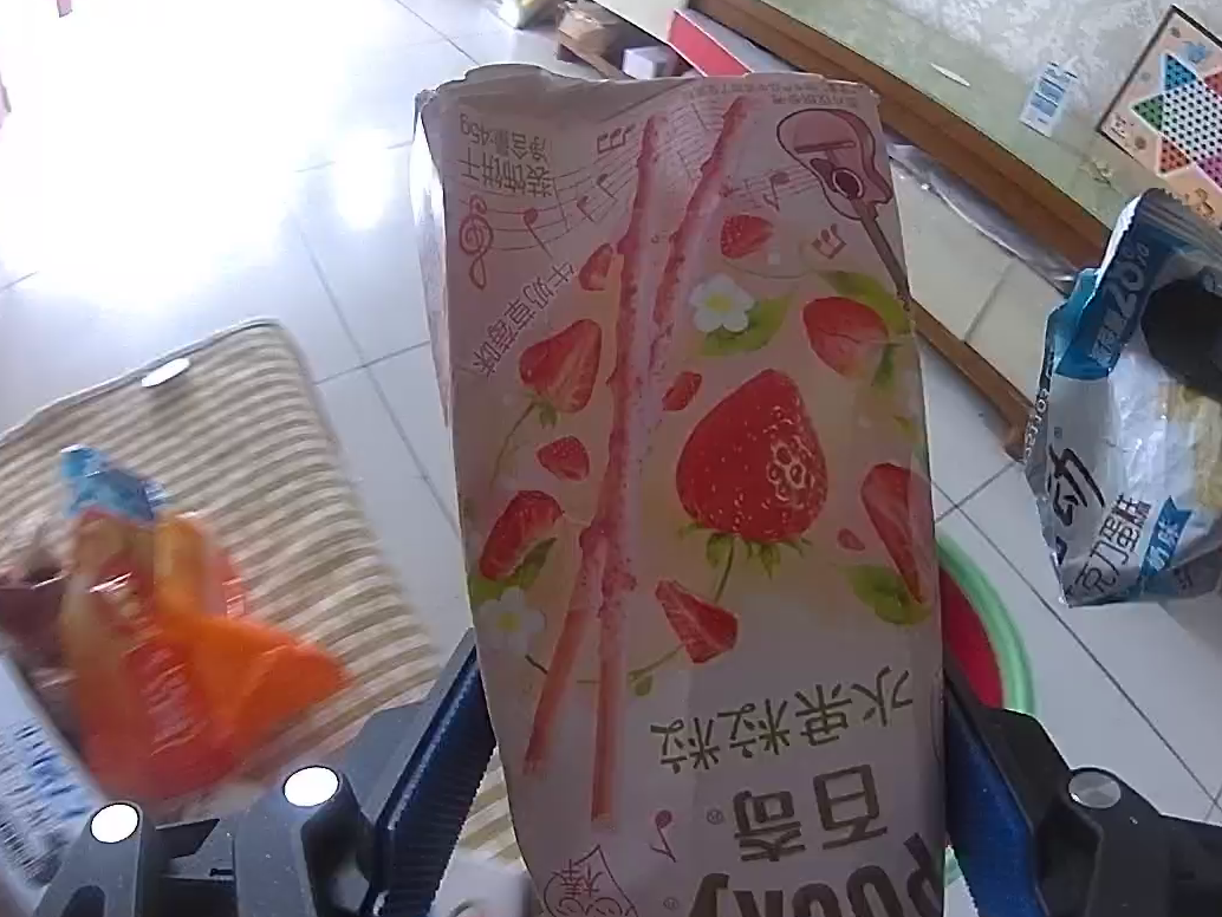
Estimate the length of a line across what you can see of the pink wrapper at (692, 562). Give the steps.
Actual size ≈ 6.4 cm
Endpoints: (470, 590), (933, 532)
Apparent size = sqrt((933 - 470)^2 + (590 - 532)^2) = 467 px
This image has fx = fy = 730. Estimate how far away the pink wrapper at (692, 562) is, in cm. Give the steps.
Depth = focal length * actual size / apparent size = 730 * 6.4 / 467 = 10.0 cm
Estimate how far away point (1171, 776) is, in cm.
77.6
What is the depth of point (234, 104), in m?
1.315
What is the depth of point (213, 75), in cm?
140.6
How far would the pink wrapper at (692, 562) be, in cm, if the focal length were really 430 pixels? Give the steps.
Depth = focal length * actual size / apparent size = 430 * 6.4 / 467 = 5.9 cm
